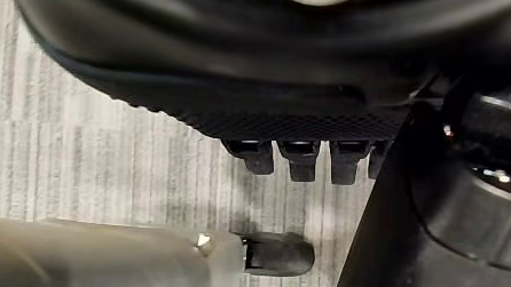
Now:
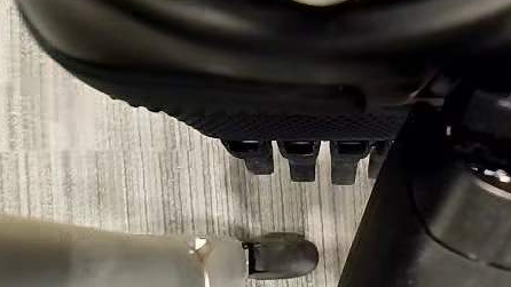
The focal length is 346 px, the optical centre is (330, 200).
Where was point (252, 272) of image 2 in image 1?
[248, 267]
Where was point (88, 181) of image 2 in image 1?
[97, 158]
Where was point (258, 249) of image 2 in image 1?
[256, 246]
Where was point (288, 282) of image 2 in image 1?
[281, 281]
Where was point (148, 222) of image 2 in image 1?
[152, 206]
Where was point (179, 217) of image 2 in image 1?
[182, 204]
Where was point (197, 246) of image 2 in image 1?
[200, 242]
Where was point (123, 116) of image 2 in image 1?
hidden
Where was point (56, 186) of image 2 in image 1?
[65, 160]
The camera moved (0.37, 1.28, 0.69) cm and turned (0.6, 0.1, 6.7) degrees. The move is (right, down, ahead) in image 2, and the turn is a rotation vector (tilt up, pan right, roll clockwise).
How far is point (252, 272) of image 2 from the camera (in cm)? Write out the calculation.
Match in image 1: (248, 267)
Lens distortion: small
With the camera's turn undone = (248, 267) rotated by (-0.6, -0.1, -6.7) degrees = (256, 280)
Shift in y = 280 - 272 = 8 px, too small to triangulate
Depth by eye ≈ 52.7 cm
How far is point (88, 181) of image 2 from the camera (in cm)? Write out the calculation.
Match in image 1: (97, 158)
Lens distortion: small
With the camera's turn undone = (97, 158) rotated by (-0.6, -0.1, -6.7) degrees = (93, 189)
Shift in y = 189 - 181 = 8 px, too small to triangulate
Depth by eye ≈ 54.5 cm
